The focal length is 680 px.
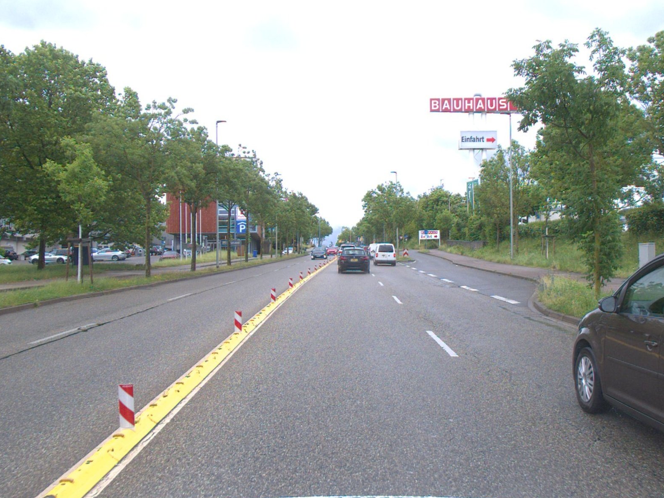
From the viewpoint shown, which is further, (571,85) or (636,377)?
(571,85)

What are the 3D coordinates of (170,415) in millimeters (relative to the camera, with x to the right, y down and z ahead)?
(-1466, 1436, 6223)

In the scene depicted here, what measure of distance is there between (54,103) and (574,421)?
36.7 meters

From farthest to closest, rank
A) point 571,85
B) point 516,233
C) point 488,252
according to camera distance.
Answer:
point 488,252 > point 516,233 > point 571,85

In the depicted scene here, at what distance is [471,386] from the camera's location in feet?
25.2

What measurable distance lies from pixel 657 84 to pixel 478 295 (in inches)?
370

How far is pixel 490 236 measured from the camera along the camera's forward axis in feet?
229

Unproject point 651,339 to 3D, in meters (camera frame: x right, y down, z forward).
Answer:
(2.53, 0.69, 5.38)

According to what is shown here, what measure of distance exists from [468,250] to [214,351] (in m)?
70.4

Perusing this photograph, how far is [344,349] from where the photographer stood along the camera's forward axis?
10.2 metres

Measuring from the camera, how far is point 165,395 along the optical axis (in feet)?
22.9

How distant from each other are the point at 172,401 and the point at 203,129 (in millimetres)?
37724

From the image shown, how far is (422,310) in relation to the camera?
1687 cm

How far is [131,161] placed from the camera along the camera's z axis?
3129 cm

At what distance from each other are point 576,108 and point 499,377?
26.9 feet

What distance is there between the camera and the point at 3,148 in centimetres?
4021

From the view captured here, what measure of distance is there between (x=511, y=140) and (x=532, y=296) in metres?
33.0

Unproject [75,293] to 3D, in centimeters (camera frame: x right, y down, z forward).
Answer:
(-837, 139, 2243)

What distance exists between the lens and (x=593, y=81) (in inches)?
550

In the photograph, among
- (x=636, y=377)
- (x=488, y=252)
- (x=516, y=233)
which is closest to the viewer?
(x=636, y=377)

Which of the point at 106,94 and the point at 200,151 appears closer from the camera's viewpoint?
the point at 200,151

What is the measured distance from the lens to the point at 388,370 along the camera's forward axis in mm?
8527

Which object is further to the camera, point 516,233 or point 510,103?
point 516,233
